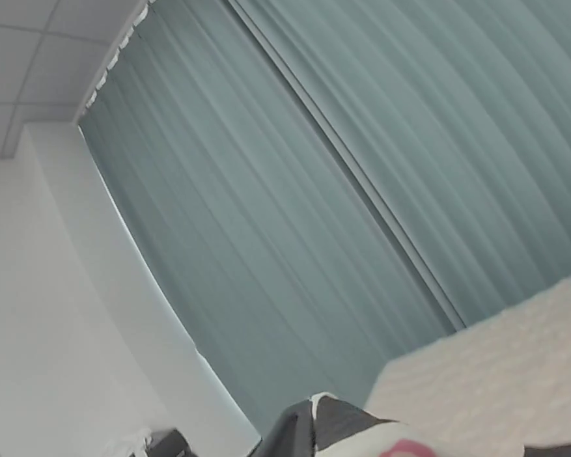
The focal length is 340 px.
- is the camera less than 100 centimetres away from point (318, 384)
- no
- please estimate depth for point (450, 377)
No need to be exact. Spell it out.
- ninety-one centimetres
- Between point (450, 377) and point (440, 159), what's the distance? No need to be exact. Spell it out.
- eighty-six centimetres
- How far away from the viewer does point (165, 141) sit? No need to be exact. Spell it out.
- two hundred four centimetres
